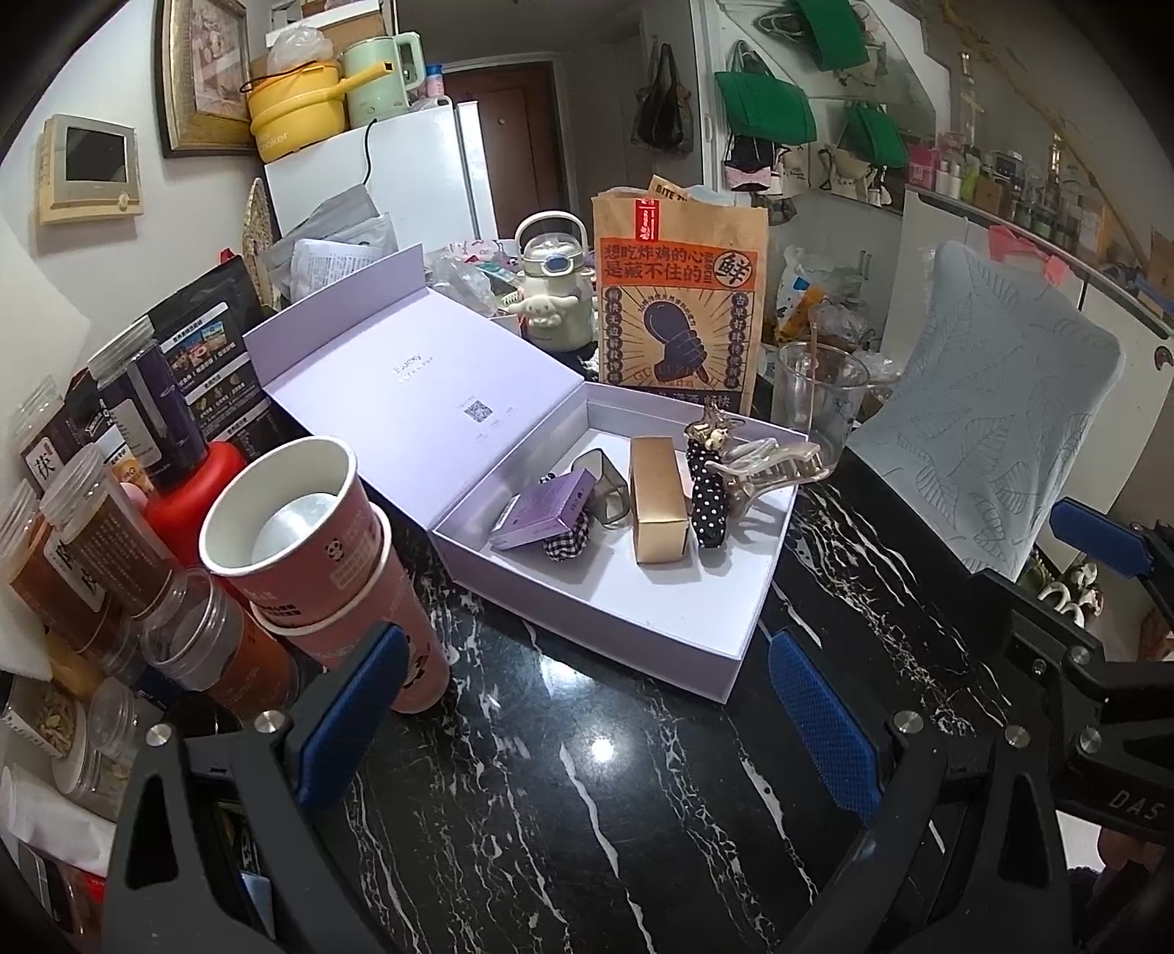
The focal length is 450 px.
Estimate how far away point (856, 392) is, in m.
0.31
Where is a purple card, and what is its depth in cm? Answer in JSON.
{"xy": [544, 511], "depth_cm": 31.0}
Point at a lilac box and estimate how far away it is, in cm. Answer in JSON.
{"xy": [624, 624], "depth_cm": 24.4}
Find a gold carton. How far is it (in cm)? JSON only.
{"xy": [659, 500], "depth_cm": 31.9}
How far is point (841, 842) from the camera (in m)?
0.17
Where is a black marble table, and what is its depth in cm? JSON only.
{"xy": [588, 808], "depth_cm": 21.3}
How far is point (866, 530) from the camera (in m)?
0.34
